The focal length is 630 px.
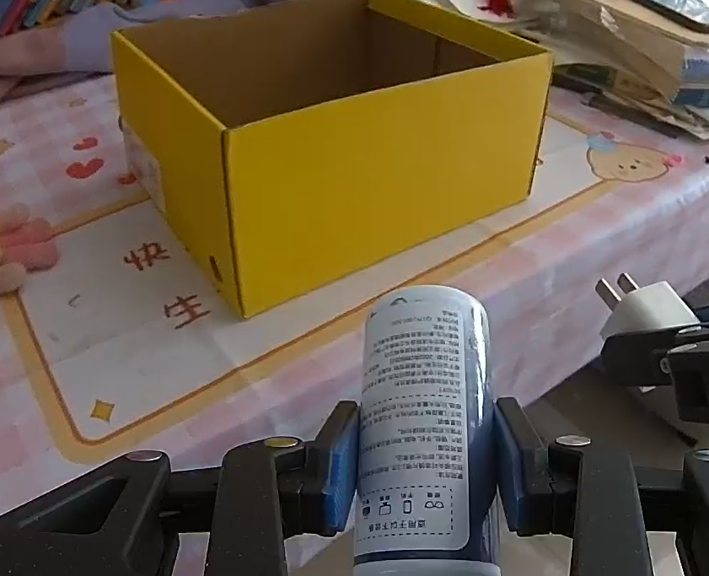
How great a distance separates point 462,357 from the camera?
13.7cm

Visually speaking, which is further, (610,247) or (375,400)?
(610,247)

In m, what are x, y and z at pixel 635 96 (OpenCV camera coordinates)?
(0.303, -0.209, 0.616)

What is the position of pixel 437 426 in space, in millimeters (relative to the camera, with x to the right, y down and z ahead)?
(17, 28, 127)

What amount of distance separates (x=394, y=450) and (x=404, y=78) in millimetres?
451

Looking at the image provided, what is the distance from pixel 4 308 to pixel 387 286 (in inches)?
9.63

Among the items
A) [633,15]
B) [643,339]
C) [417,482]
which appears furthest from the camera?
[633,15]

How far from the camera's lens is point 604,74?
633mm

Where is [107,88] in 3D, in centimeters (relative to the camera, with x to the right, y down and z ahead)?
(-27.2, -21.0, 62.2)

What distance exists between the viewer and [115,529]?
7.5 centimetres

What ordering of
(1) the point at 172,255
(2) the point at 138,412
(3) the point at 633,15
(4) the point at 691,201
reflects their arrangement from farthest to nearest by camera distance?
(3) the point at 633,15, (4) the point at 691,201, (1) the point at 172,255, (2) the point at 138,412

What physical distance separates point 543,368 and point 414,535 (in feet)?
1.294

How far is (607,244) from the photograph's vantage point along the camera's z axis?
433 mm

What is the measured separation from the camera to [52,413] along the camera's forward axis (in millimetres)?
298

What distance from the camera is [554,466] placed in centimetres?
10.1

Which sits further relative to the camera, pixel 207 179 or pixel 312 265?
pixel 312 265

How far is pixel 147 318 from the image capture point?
354 millimetres

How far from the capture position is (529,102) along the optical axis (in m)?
0.397

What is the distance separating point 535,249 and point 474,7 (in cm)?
40.4

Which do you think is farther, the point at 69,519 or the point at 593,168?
the point at 593,168

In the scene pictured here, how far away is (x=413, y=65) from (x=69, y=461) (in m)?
0.401

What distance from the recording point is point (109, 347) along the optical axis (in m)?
0.336

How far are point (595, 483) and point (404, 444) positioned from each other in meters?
0.048
